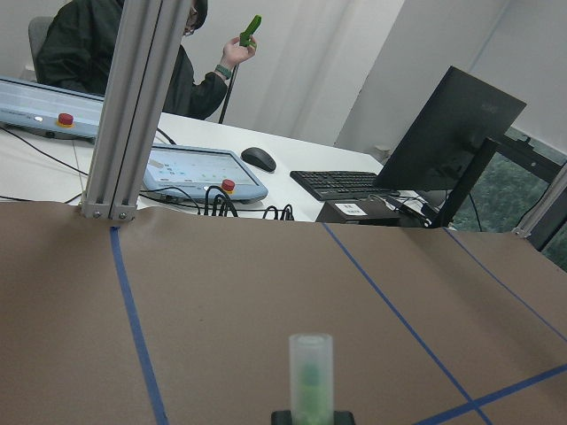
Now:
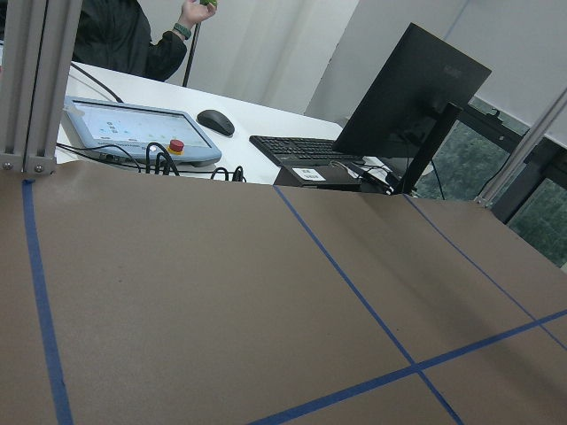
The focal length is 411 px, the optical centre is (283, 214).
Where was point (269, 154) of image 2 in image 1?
[310, 189]
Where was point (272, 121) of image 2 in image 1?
[309, 155]
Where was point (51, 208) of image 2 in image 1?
[136, 252]
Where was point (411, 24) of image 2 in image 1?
[451, 67]
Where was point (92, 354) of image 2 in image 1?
[187, 390]
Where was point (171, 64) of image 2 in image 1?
[213, 103]
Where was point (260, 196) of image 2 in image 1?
[312, 233]
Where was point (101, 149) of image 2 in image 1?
[163, 190]
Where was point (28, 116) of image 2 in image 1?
[118, 171]
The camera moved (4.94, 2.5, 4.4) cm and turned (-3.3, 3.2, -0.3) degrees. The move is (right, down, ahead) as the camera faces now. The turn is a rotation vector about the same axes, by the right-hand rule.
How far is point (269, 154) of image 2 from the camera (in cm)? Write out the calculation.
Match in image 1: (310, 189)
Lens distortion: small
With the camera's turn undone = (310, 189) rotated by (3.3, -3.2, 0.3) degrees = (287, 165)
Parallax in x = 287 − 269 = 18 px
Pixels from centre = 287 − 283 = 4 px
Depth = (focal length × move right − pixels from centre × move ahead) ÷ parallax = (411 × 4.94 − 4 × 4.4) ÷ 18 = (2030.34 − 17.6) ÷ 18 = 2012.74 ÷ 18 = 111.8 cm
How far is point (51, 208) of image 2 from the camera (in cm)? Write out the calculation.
Match in image 1: (136, 252)
Lens distortion: small
With the camera's turn undone = (136, 252) rotated by (3.3, -3.2, 0.3) degrees = (110, 228)
Parallax in x = 110 − 51 = 59 px
Pixels from centre = 110 − 283 = -173 px
Depth = (focal length × move right − pixels from centre × move ahead) ÷ parallax = (411 × 4.94 − (-173) × 4.4) ÷ 59 = (2030.34 − (-761.2)) ÷ 59 = 2791.54 ÷ 59 = 47.3 cm
